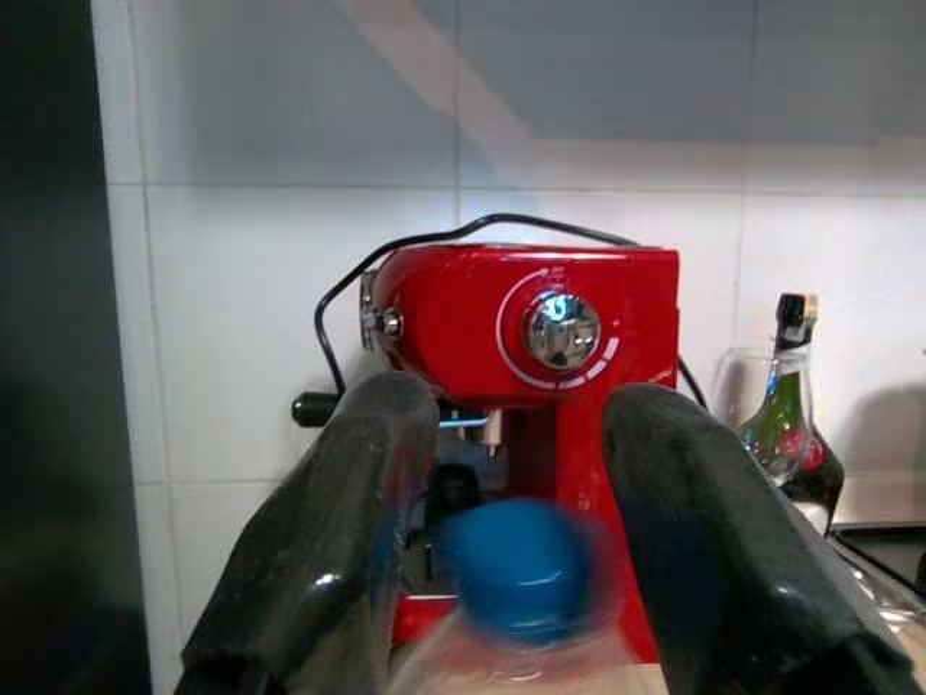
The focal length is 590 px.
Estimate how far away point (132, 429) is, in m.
0.573
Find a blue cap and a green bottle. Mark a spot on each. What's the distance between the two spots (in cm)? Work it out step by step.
Blue cap: at (518, 556), depth ≈ 9.5 cm
Green bottle: at (776, 435), depth ≈ 51.4 cm
Gap in the image plane ≈ 26.8 cm
Depth gap = 51.4 − 9.5 = 41.9 cm
Distance = √(gap in the image plane² + depth gap²) = √(26.8² + 41.9²) = 49.7 cm
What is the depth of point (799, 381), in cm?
52.2
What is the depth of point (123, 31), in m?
0.519
